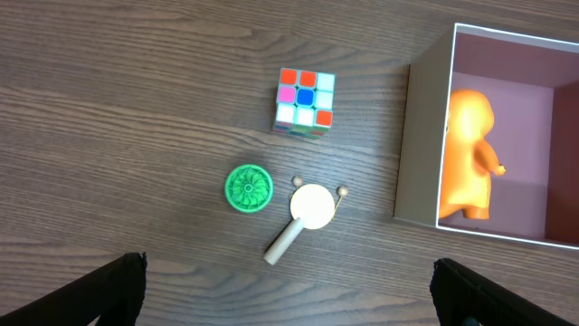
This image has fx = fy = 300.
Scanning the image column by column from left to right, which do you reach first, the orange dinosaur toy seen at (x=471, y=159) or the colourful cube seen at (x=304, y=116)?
the colourful cube
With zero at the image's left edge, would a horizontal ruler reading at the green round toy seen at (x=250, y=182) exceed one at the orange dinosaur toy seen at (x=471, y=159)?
no
